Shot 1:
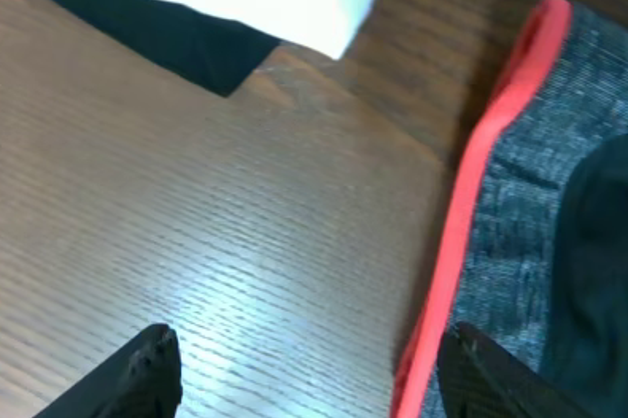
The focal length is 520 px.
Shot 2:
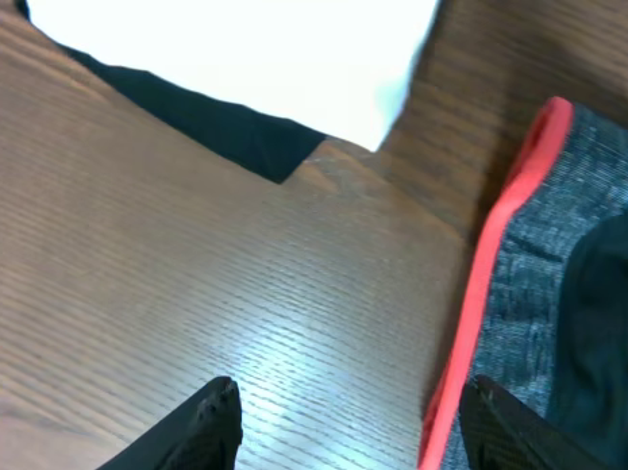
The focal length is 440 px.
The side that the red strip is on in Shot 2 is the right.
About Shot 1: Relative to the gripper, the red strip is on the right.
